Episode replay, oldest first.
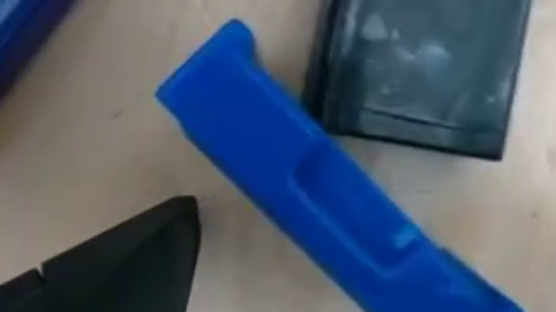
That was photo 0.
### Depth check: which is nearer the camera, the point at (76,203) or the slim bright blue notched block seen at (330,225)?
the slim bright blue notched block seen at (330,225)

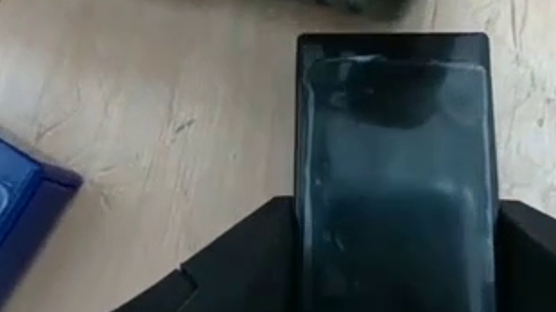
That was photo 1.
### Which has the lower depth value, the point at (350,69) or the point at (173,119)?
the point at (350,69)

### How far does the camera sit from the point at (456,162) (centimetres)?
8.9 cm

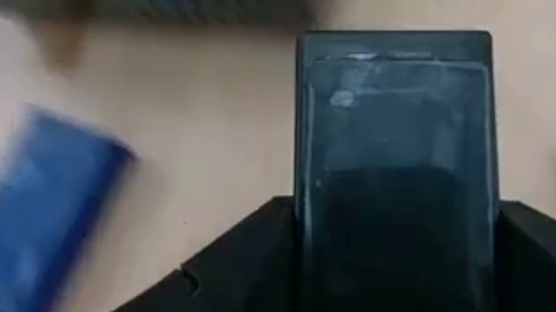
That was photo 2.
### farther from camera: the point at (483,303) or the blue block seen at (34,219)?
the blue block seen at (34,219)

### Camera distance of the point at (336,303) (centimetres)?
8.8 cm

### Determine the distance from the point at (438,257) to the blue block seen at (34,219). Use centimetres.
13.8 cm

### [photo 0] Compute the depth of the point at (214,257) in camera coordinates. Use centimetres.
11.6 cm

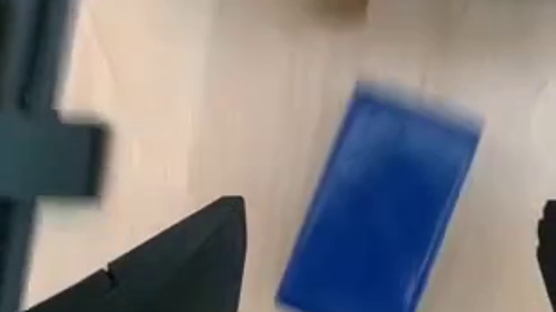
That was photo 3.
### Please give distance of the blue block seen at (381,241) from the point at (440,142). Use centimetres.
2.8 cm

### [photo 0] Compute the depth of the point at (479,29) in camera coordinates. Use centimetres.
9.8 cm

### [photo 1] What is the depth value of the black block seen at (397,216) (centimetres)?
8.9 cm

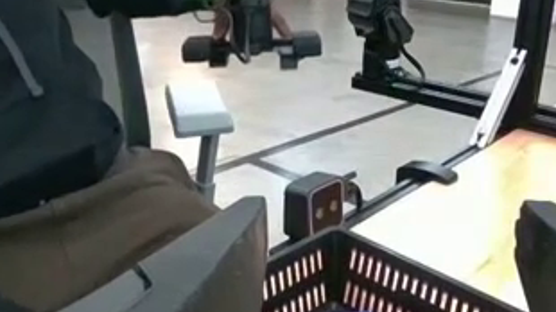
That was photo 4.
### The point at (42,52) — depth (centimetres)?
51.4 cm

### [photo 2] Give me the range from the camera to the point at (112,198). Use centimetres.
19.1 cm

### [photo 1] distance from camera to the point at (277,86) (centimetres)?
13.3 cm

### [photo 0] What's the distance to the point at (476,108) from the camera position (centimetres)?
9.9 cm

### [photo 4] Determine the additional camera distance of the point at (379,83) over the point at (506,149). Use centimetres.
24.0 cm

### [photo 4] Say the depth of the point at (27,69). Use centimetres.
49.8 cm

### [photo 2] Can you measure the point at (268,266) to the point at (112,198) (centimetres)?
12.2 cm

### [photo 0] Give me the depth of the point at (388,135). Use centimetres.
10.0 cm

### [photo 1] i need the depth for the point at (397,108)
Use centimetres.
9.1 cm

